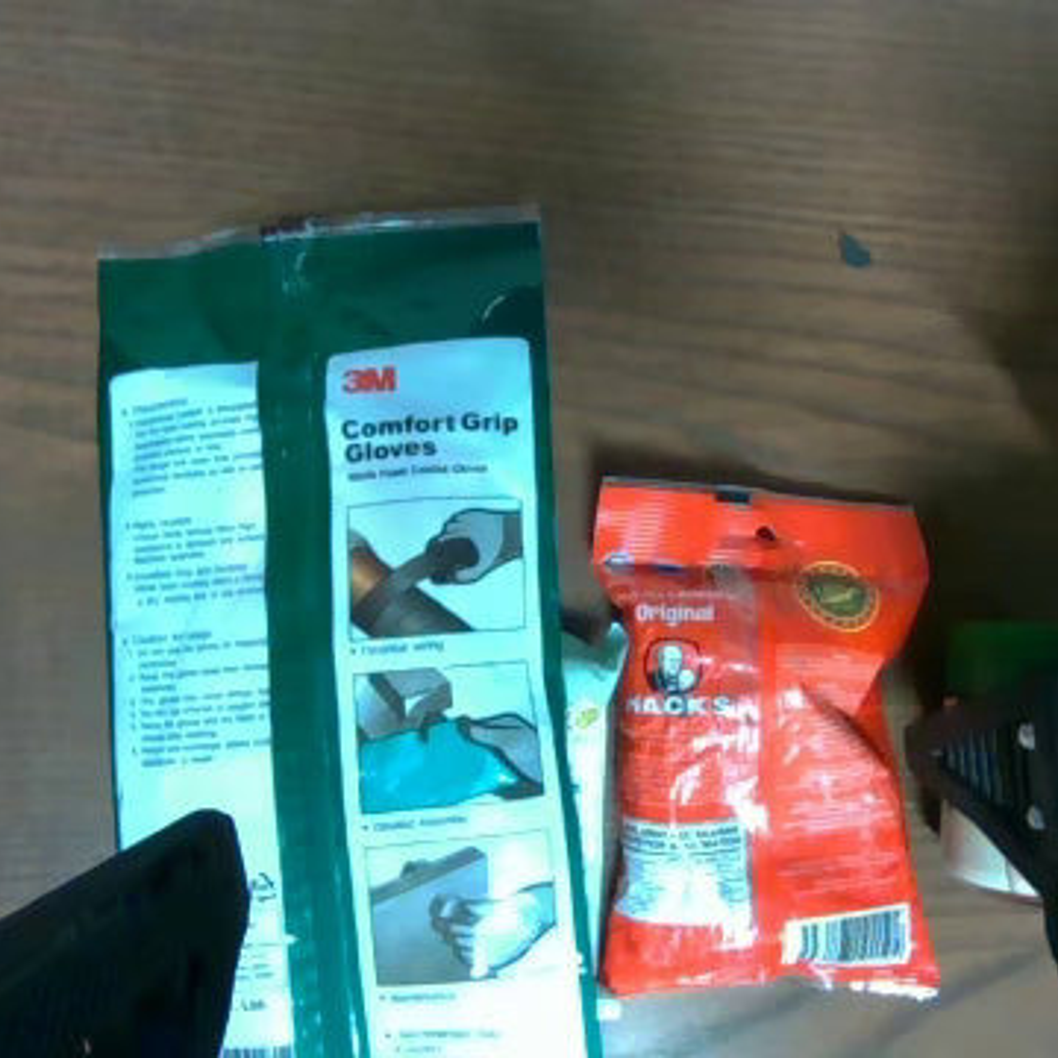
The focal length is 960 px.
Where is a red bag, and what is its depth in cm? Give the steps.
Location: (756, 733)
Endpoints: (761, 491), (771, 979)
Size in the image = sqrt((771 - 761)**2 + (979 - 491)**2) = 488 px
True size ~ 15.4 cm
Distance from the camera = focal length * true size / size in the image = 960 * 15.4 / 488 = 30.3 cm
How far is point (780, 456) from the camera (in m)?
0.339
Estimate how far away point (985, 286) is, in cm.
36.1
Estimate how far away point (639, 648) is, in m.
0.292
